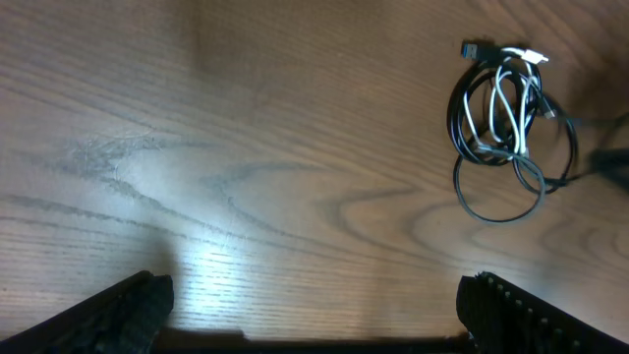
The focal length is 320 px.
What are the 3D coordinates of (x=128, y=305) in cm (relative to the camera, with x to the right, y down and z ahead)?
(-4.8, 3.2, 8.0)

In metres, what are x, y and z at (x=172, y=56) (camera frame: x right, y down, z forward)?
(-0.104, -0.087, 0.229)

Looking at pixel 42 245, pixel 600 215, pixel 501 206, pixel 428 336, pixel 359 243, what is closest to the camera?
pixel 42 245

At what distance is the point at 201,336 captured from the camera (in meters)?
0.311

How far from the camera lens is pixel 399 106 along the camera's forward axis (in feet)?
0.993

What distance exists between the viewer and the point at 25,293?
246mm

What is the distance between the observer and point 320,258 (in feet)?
1.077

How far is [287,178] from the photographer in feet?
0.945

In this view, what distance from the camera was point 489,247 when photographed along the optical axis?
412 mm

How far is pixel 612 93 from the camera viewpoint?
1.306 feet

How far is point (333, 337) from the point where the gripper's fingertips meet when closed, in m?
0.316

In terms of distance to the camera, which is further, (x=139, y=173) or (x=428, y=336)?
(x=428, y=336)

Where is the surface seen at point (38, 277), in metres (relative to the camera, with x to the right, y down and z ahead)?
(-0.216, 0.078, 0.245)

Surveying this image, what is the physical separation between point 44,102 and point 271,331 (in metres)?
0.283

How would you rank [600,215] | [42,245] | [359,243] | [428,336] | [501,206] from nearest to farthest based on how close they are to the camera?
[42,245]
[359,243]
[501,206]
[428,336]
[600,215]

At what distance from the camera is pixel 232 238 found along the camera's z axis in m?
0.289

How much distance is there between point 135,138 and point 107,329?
0.197m

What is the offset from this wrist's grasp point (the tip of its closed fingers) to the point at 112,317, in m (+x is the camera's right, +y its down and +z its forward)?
(-0.047, -0.001, -0.021)

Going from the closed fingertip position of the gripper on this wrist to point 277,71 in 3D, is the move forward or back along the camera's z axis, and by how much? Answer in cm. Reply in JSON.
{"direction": "forward", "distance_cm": 16.1}

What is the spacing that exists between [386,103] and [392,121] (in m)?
0.019

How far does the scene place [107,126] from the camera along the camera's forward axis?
0.750 ft

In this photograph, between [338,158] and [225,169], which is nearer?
[225,169]

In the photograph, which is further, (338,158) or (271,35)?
(338,158)

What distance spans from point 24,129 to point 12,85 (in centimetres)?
2.9

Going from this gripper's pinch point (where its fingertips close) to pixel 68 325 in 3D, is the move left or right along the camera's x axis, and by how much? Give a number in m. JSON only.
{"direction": "left", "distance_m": 0.048}

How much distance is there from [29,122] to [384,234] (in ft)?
1.032

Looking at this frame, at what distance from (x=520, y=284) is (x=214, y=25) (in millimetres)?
513
